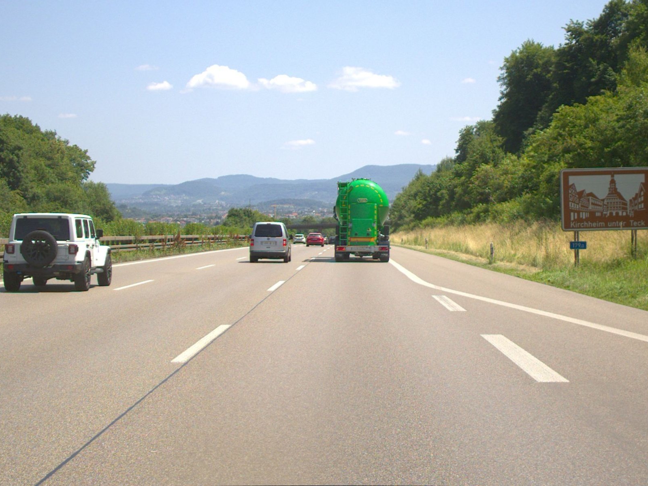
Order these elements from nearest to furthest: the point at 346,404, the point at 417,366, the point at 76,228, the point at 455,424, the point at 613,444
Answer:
1. the point at 613,444
2. the point at 455,424
3. the point at 346,404
4. the point at 417,366
5. the point at 76,228

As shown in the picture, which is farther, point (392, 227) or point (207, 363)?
point (392, 227)

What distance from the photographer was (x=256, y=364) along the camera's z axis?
15495mm

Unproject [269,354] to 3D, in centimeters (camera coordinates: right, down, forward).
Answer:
(-66, 134, 1685)

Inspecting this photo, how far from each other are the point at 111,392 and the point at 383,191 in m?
50.8

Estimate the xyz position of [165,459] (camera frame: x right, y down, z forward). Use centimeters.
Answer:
(-105, 143, 924)

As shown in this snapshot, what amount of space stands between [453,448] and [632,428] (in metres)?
1.82

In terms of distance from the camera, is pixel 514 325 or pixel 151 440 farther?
pixel 514 325

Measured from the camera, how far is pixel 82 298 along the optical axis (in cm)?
2912

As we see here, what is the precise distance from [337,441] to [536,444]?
4.63 feet

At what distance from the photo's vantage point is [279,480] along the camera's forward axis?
8.36 meters

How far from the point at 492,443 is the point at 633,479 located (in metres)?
1.52

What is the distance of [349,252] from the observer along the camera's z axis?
207 ft

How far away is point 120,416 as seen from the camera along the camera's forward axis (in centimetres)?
1127

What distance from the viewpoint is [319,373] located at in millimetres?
14598

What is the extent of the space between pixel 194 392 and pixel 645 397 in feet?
13.5

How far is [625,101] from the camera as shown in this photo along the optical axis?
7165cm

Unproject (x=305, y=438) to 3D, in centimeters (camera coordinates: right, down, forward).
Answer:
(-13, 141, 1012)

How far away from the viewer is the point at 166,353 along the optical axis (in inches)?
661

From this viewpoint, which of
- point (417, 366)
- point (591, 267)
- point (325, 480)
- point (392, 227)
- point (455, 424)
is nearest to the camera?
point (325, 480)

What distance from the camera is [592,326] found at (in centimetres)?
2135

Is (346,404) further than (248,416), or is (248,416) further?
(346,404)

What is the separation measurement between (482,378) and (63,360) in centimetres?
487
